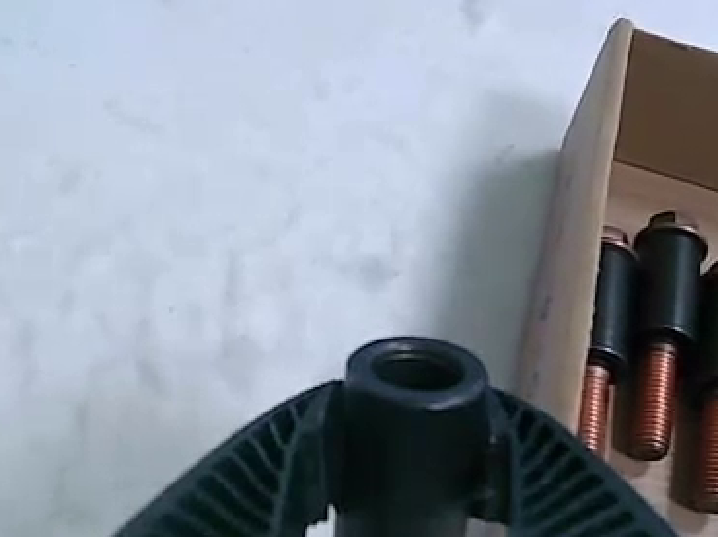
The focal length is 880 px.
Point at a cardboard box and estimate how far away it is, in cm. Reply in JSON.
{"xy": [580, 211], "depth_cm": 20.8}
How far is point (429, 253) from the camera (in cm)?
25.0
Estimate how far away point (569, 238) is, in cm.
21.1
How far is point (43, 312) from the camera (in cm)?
21.4
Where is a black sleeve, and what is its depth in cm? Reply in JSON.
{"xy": [401, 493], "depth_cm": 12.4}
